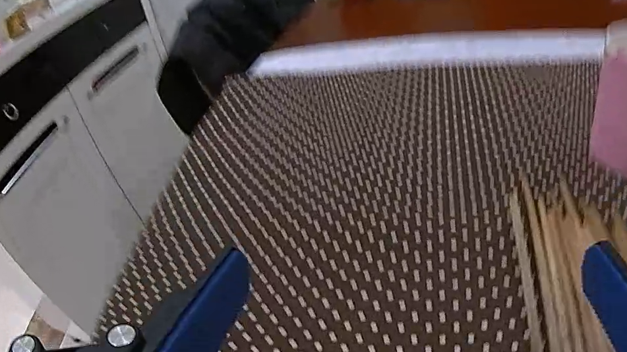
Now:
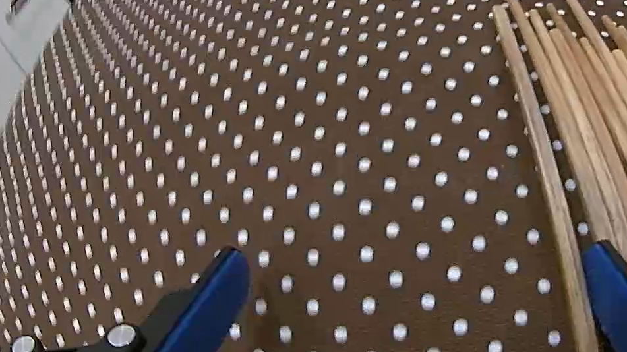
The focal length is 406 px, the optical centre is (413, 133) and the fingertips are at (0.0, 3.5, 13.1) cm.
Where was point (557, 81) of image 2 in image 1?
[545, 256]
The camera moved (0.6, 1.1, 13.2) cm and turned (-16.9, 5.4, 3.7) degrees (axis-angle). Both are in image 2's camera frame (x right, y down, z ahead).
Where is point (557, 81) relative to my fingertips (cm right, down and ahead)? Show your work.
Match in image 1: (545, 256)
Lens distortion: too large to triangulate
Depth: about 15.1 cm
Right of the camera: about 5.6 cm
Down from the camera: about -2.0 cm
Offset = (right, down, depth) - fingertips = (5.6, -2.0, 15.1) - (0.0, 3.5, 13.1) = (5.6, -5.5, 2.0) cm
Between the fingers? no
